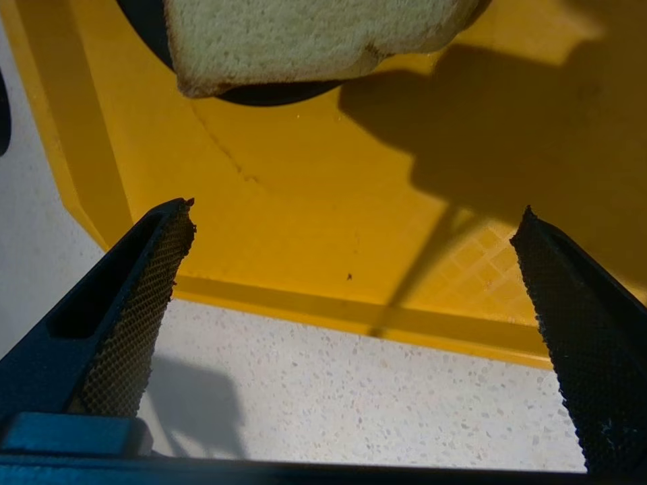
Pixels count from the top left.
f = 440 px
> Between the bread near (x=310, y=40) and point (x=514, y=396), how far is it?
164 mm.
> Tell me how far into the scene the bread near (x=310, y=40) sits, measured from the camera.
141 mm.
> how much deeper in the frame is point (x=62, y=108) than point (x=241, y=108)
55 mm.
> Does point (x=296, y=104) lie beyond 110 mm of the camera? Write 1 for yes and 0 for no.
1
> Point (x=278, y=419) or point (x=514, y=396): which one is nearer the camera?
Point (x=514, y=396).
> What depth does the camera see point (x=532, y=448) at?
192 mm.
